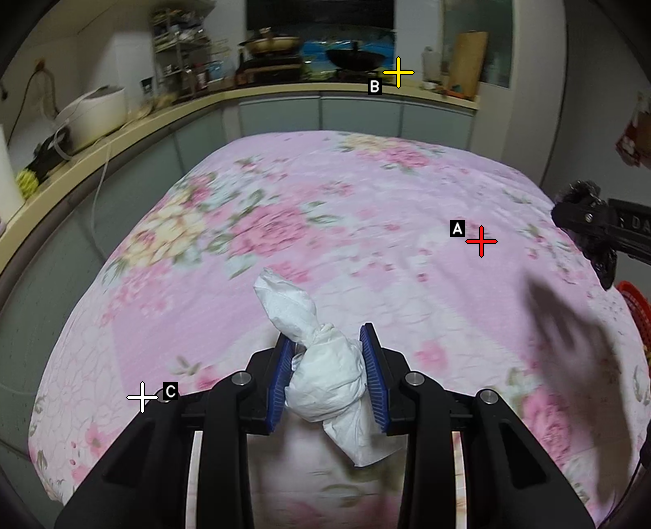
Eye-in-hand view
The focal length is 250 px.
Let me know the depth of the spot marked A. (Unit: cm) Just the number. 22.5
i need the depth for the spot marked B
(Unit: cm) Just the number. 120.4
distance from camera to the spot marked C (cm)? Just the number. 11.2
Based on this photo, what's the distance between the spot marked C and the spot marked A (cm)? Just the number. 31.9
